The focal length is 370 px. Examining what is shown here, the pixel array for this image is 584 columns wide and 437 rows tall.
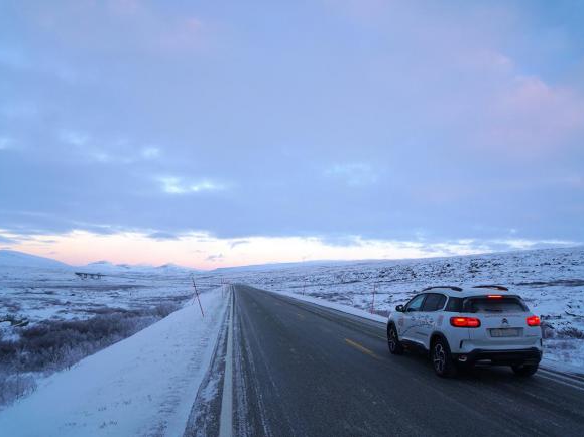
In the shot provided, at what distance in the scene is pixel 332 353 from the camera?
996cm

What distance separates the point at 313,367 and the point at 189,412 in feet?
11.8

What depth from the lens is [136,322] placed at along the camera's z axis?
21494 mm

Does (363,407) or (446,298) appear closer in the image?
(363,407)

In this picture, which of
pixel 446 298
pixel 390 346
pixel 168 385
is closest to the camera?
pixel 168 385

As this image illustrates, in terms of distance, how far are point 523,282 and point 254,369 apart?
3301 cm

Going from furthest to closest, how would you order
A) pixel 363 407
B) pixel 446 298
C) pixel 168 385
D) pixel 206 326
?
pixel 206 326 > pixel 446 298 > pixel 168 385 > pixel 363 407

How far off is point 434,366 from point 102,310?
27.4m

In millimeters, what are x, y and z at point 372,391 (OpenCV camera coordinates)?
(1436, 3088, 6665)

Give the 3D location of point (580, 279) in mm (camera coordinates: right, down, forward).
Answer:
(25334, 5386, 33096)

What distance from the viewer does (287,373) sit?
7993 millimetres

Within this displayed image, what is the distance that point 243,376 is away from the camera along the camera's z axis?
7.71m

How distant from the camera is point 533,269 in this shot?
148ft

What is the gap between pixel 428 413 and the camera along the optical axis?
18.2 ft

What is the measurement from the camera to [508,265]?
5360 centimetres

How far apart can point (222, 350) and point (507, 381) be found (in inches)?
274

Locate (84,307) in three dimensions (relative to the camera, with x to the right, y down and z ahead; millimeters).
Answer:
(-17648, 7601, 31448)

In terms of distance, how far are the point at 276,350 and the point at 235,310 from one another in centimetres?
1353

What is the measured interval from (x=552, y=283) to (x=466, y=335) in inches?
1193

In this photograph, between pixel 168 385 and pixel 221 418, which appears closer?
pixel 221 418

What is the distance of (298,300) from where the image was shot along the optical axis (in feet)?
109

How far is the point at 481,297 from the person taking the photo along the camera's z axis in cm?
776

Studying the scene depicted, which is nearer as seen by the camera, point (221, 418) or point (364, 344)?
point (221, 418)
